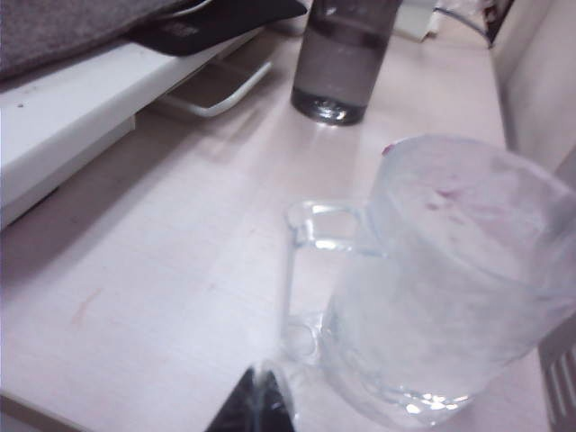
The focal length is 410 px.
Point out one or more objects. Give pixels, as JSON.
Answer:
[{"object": "thin see-through handle", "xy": [306, 270]}]

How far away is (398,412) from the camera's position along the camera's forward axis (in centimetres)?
16.8

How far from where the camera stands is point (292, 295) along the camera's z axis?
213mm

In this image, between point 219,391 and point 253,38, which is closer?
point 219,391

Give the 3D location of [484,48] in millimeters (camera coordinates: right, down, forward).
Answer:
(290, -260, 631)

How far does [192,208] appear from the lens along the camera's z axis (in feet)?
0.805

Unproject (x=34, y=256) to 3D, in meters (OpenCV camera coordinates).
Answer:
(-0.127, 0.019, 0.200)

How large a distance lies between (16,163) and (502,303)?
179mm

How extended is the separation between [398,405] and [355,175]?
179 mm

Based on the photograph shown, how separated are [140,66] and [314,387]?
0.198m

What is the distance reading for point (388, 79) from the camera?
458 millimetres

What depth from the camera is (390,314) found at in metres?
0.134

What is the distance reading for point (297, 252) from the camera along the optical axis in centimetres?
23.6

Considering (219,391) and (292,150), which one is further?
(292,150)

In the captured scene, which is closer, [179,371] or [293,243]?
[179,371]

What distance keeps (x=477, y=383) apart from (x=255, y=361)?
0.091 metres

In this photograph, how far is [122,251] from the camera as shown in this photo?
21.2 cm

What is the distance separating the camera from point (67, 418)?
0.154m
